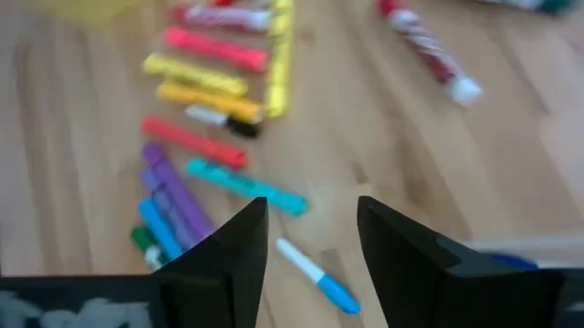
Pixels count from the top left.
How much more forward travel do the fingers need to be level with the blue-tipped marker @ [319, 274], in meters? Approximately 0.104 meters.
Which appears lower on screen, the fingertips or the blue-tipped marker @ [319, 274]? The blue-tipped marker @ [319, 274].
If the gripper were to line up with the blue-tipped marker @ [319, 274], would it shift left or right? Right.
